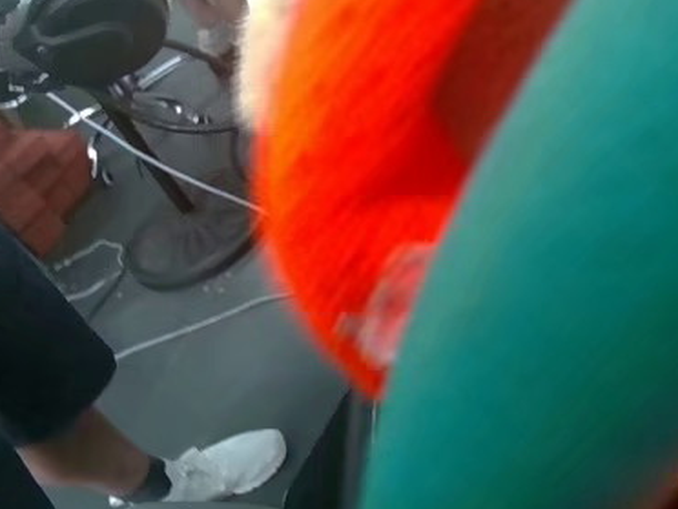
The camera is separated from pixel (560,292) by 4.4cm.
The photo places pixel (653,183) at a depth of 4.1cm.
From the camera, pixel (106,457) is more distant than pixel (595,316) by 96.0cm.
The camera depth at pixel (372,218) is 6.2cm.
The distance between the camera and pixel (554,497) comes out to 4.7cm.
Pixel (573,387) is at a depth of 4.4cm.
